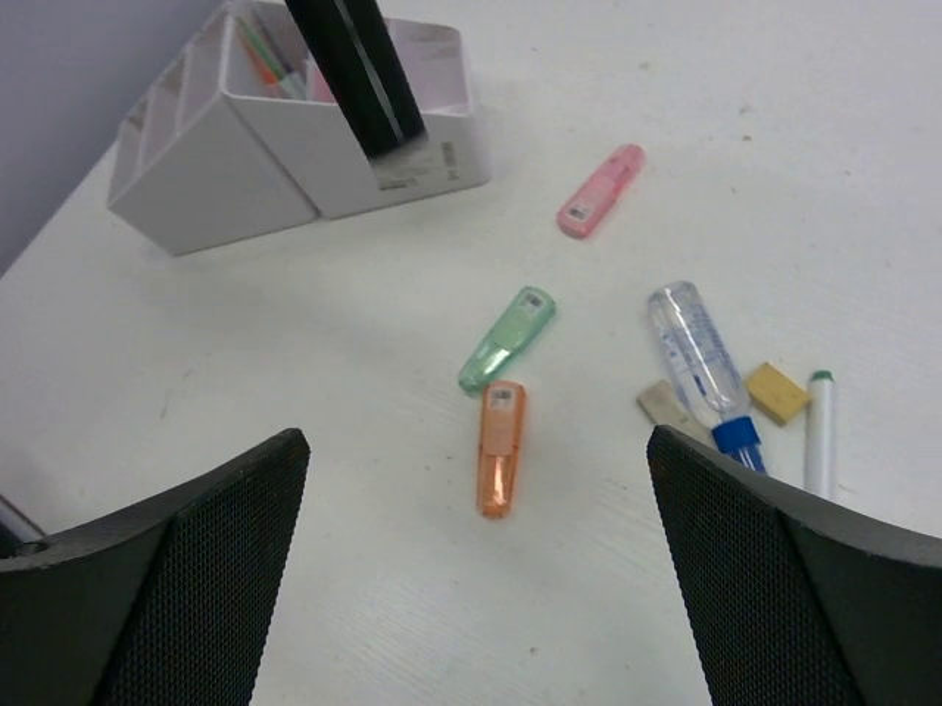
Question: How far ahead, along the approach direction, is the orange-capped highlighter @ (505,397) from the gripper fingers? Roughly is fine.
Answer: 13 cm

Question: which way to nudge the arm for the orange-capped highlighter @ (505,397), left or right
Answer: right

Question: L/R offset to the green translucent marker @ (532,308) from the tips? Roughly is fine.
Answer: 3 cm right

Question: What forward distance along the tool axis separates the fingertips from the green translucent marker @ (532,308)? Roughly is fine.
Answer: 19 cm

